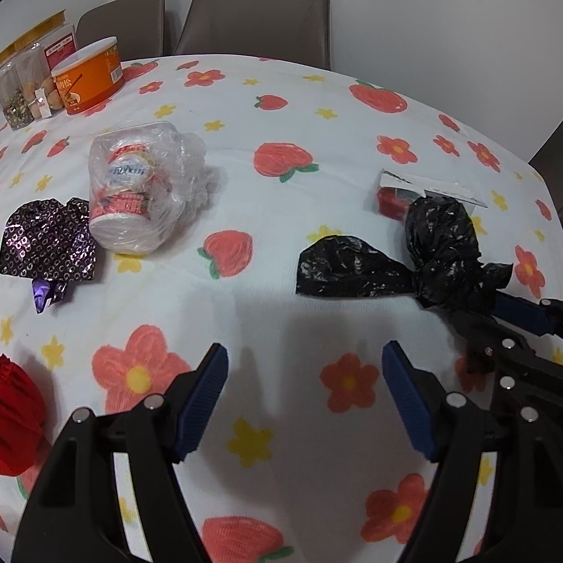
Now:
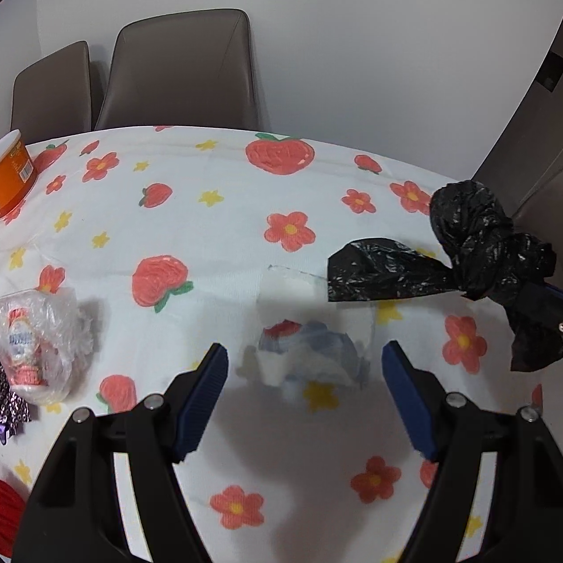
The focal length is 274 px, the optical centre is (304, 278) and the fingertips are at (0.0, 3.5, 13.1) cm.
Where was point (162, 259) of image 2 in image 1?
[286, 145]
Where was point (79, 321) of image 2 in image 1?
[202, 170]
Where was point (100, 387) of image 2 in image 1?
[205, 242]
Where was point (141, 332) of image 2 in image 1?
[264, 195]
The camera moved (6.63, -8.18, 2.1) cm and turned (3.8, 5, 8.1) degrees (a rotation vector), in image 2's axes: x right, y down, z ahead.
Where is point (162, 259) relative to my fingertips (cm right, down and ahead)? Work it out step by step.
Same point in image 1: (286, 145)
Lens distortion: too large to triangulate
Estimated depth ≈ 20.6 cm
Right of the camera ≈ -11.8 cm
Down from the camera ≈ -1.6 cm
Offset = (right, down, depth) − fingertips = (-11.8, -1.6, 20.6) − (0.0, 3.5, 13.1) = (-11.8, -5.1, 7.5) cm
Between the fingers? no
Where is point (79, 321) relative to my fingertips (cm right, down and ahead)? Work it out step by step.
Same point in image 1: (202, 170)
Lens distortion: too large to triangulate
Estimated depth ≈ 14.3 cm
Right of the camera ≈ -16.0 cm
Down from the camera ≈ 3.0 cm
Offset = (right, down, depth) − fingertips = (-16.0, 3.0, 14.3) − (0.0, 3.5, 13.1) = (-16.0, -0.5, 1.2) cm
Between the fingers? no
